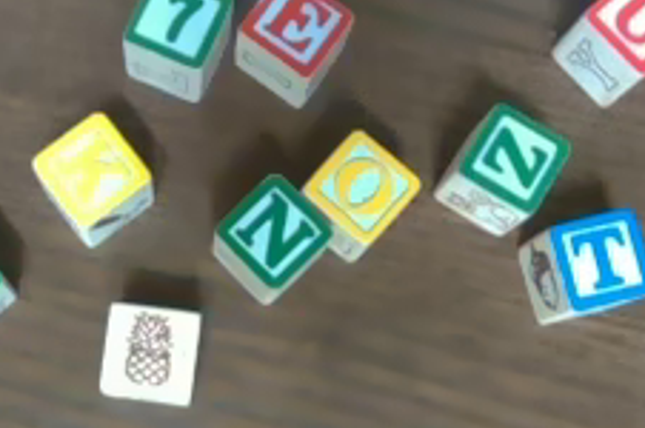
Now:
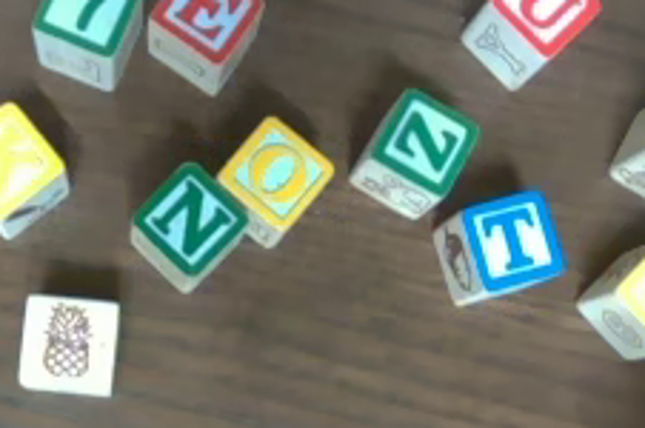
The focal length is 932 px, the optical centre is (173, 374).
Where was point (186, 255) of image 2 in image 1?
[269, 267]
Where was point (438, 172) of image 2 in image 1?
[526, 189]
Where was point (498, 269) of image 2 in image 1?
[585, 288]
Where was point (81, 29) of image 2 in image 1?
[170, 41]
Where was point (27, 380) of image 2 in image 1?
[107, 388]
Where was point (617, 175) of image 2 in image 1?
out of view
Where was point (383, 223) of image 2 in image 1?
[468, 239]
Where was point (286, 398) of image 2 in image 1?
[365, 412]
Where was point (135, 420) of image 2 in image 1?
out of view
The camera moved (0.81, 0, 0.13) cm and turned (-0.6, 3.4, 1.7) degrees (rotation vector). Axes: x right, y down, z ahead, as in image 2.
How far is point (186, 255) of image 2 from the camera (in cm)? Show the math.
Same point in image 1: (269, 267)
Lens distortion: small
Without the rotation = (269, 267) rotated by (0.6, -3.4, -1.7) degrees = (210, 256)
Disparity in x = 210 - 186 = 24 px
Pixels from centre = 210 - 173 = 37 px
Depth = (focal length × move right - pixels from centre × move ahead) / disparity = (932 × 0.81 - 37 × 0.13) / 24 = (754.92 - 4.81) / 24 = 750.11 / 24 = 31.3 cm
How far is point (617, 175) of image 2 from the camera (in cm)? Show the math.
Same point in image 1: out of view, so can't triangulate
Depth by eye ≈ 34.7 cm
